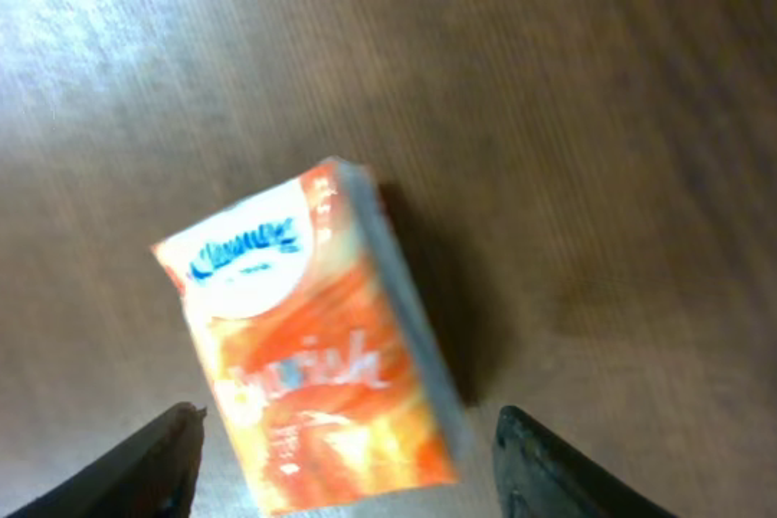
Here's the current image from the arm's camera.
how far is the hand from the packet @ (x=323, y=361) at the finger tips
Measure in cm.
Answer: The fingertips are 1.4 centimeters from the packet @ (x=323, y=361).
